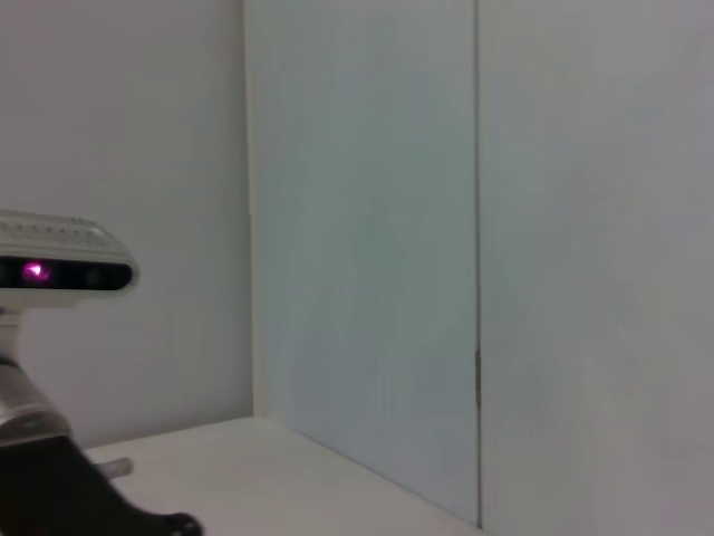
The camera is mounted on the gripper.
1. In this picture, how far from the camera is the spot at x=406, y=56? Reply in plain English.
Depth: 0.596 meters.
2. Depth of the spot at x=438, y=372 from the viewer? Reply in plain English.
Maybe 0.592 meters.
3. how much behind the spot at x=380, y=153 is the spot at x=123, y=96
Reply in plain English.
It's 0.121 meters farther away.
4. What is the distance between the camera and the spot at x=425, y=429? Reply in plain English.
0.612 meters or so.
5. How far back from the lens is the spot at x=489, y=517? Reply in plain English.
I'd say 0.553 meters.
